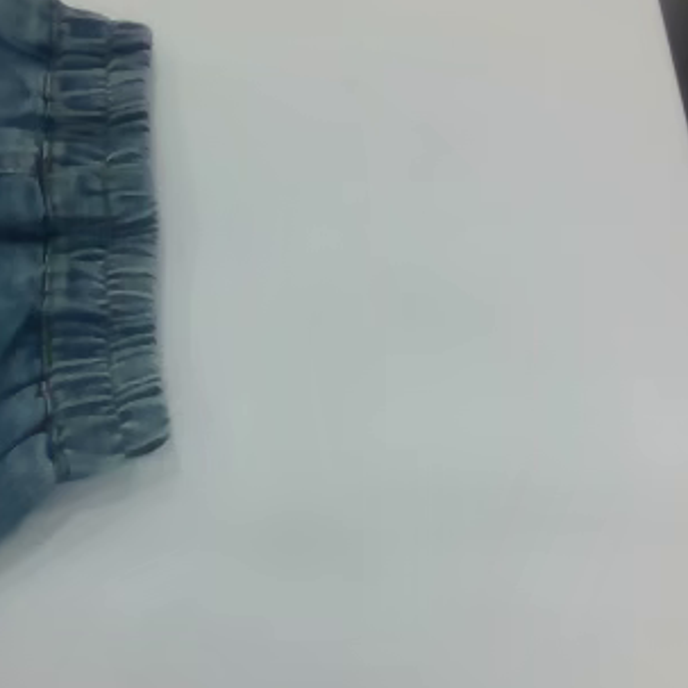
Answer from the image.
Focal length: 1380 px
What's the range from the camera to the elastic waistband at <103, 378>?
A) 19in
B) 34in
Answer: A)
Tell me if the elastic waistband at <103, 378> would slide into a 0.8in opening without touching the sides.
A) Yes
B) No
Answer: B)
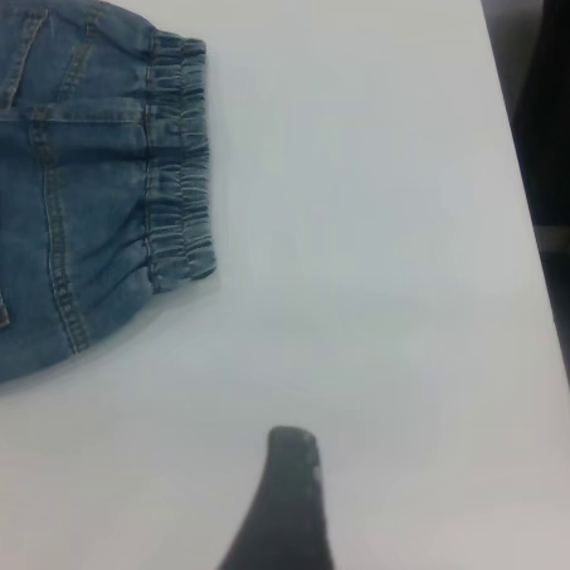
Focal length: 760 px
What's the range from the camera to the elastic waistband at <176, 199>?
A) 42in
B) 29in
C) 20in
Answer: C)
